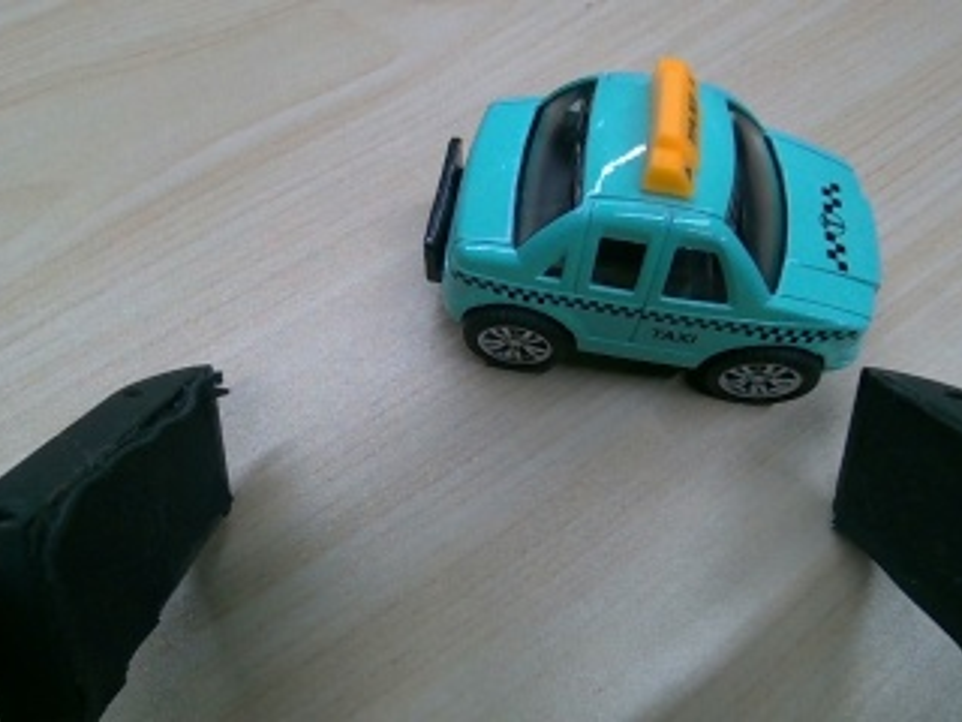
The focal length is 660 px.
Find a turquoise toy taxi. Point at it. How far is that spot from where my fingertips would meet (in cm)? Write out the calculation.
Where the fingertips would meet: at (527, 404), depth ≈ 11.4 cm
Turquoise toy taxi: at (653, 239), depth ≈ 8.6 cm
Ahead = object depth - fingertip depth = 8.6 - 11.4 = -2.8 cm
Right of the fingertips ≈ 1.4 cm
Down from the fingertips ≈ -2.4 cm
Total distance = √(ahead² + right² + down²) = √((-2.8)² + 1.4² + (-2.4)²) = 3.9 cm
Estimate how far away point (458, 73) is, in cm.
14.0
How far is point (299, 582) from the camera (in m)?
0.094
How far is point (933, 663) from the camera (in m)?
0.089
